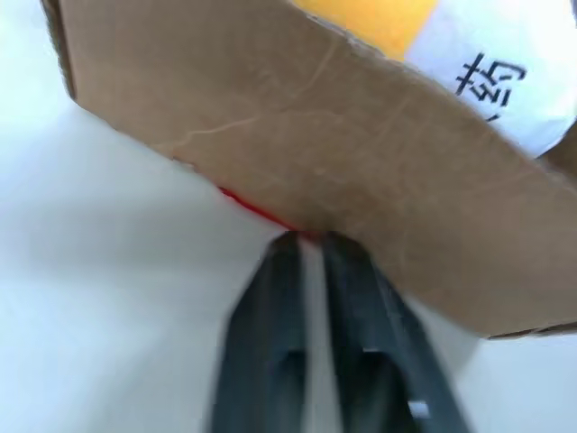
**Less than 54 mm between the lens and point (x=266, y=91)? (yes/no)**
no

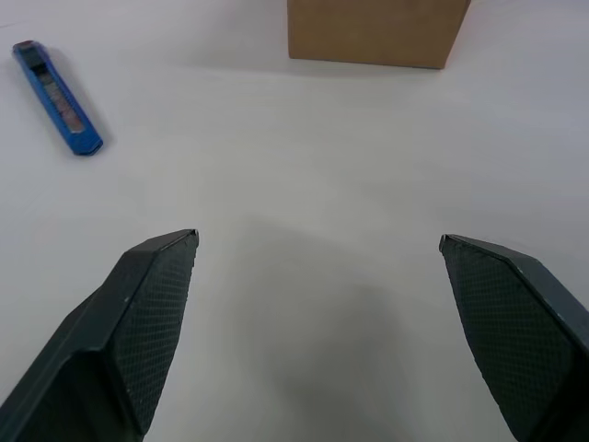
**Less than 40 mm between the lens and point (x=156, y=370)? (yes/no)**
no

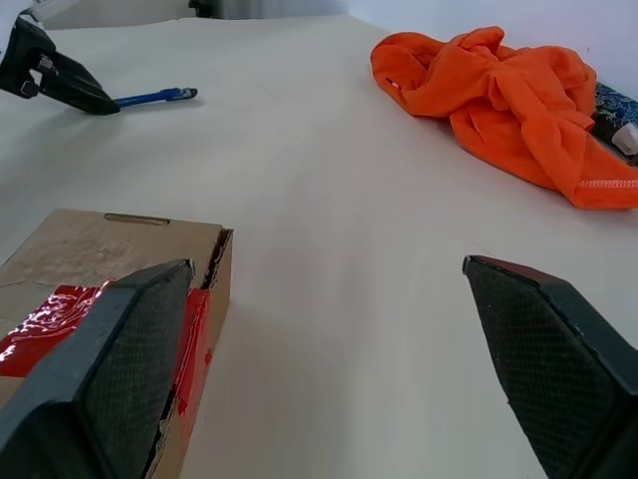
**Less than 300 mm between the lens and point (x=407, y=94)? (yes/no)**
no

